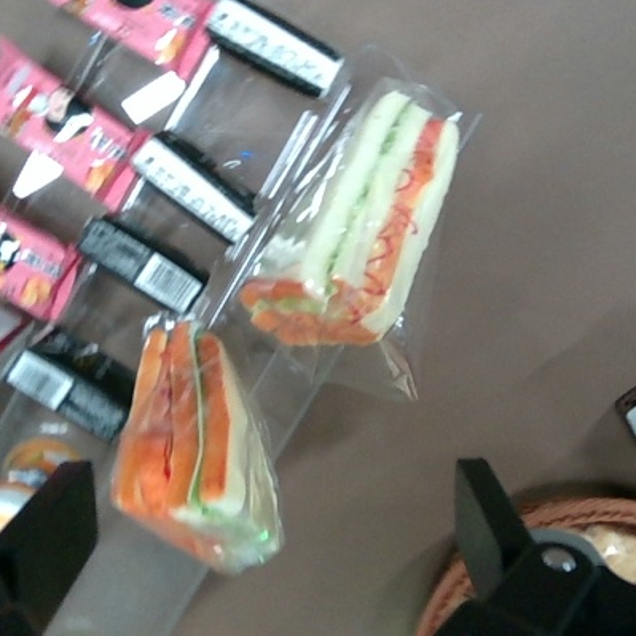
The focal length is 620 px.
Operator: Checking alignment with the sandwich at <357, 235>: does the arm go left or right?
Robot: right
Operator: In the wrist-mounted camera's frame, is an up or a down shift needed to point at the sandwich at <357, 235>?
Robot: up
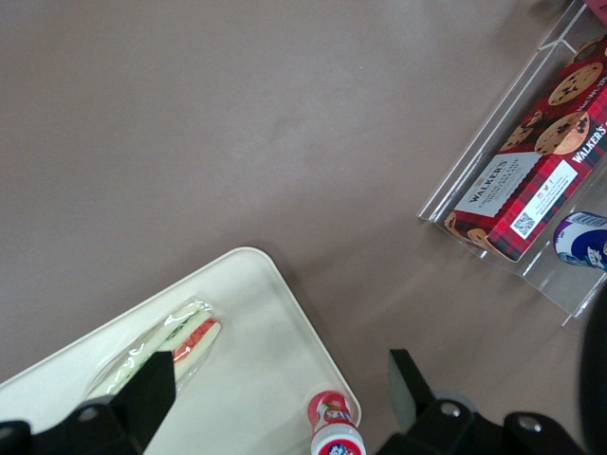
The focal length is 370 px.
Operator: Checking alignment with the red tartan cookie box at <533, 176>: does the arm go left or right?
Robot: right
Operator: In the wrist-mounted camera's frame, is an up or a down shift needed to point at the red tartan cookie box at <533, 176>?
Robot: up
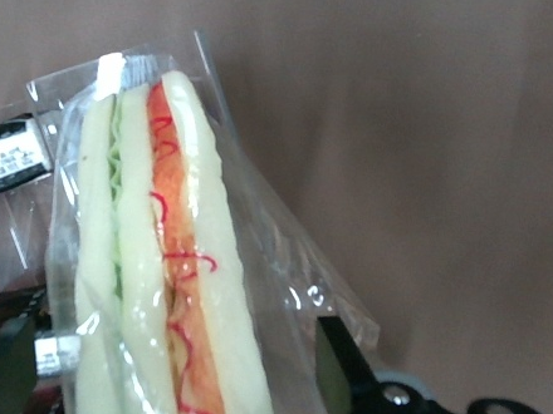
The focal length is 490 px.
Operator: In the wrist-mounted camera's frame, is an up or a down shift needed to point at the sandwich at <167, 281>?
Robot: up
